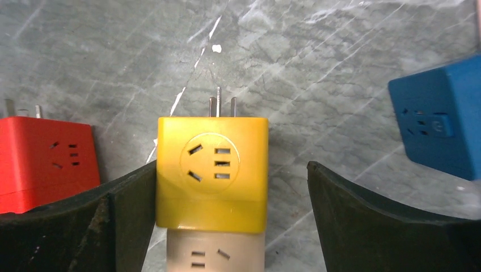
Prompt: From the camera's view, to sweep the red cube socket away from the gripper, do you sweep to the right?
Response: no

Prompt: If the red cube socket got shoved toward the yellow cube plug, would it move to the right from the camera's view?
Response: yes

